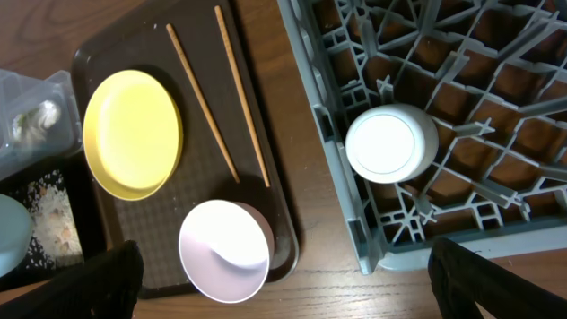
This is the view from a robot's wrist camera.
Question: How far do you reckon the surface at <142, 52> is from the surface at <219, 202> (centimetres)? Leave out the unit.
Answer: 26.0

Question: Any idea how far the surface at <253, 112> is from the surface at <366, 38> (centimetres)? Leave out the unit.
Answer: 15.2

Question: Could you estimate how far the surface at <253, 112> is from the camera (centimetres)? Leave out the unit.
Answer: 35.9

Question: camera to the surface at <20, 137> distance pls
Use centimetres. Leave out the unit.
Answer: 42.6

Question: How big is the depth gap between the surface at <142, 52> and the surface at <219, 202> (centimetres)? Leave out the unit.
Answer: 8.9

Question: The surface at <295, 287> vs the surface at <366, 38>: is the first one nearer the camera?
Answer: no

